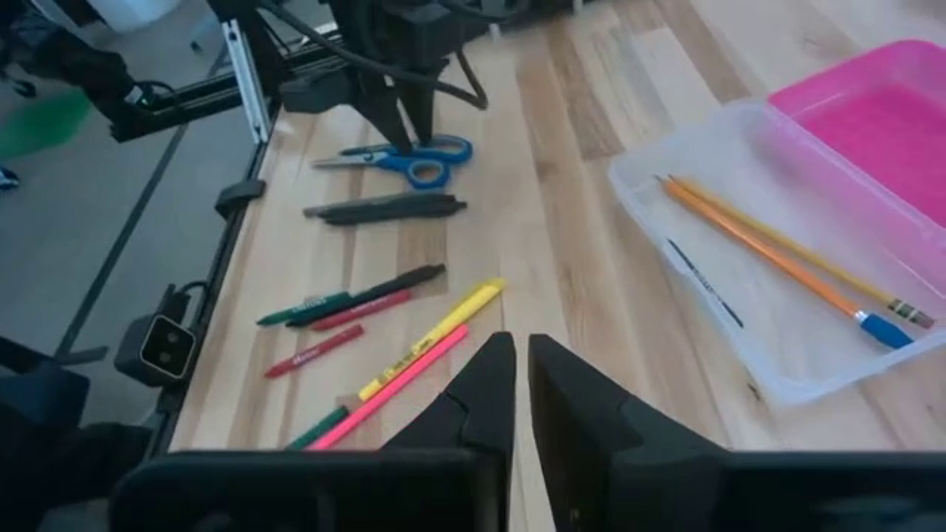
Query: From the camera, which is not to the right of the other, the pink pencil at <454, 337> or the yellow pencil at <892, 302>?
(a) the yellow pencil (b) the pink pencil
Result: b
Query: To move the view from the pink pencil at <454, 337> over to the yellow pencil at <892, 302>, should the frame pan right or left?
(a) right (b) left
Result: a
